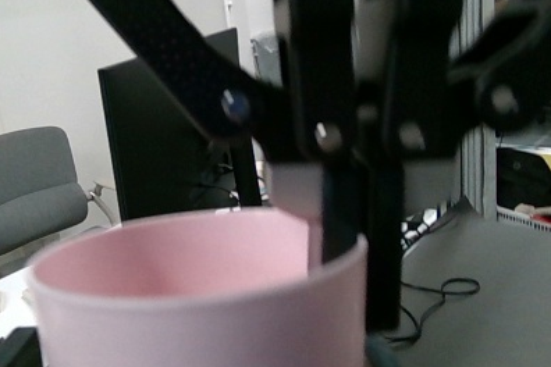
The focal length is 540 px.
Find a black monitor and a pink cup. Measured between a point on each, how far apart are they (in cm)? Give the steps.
Black monitor: at (170, 170), depth ≈ 85.0 cm
Pink cup: at (205, 357), depth ≈ 9.7 cm
Offset in the image plane ≈ 9.4 cm
Depth offset = 85.0 − 9.7 = 75.3 cm
Distance = √(offset in the image plane² + depth offset²) = √(9.4² + 75.3²) = 75.9 cm
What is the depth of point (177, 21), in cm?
11.3
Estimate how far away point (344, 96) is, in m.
0.12
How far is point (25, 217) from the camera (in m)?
2.08
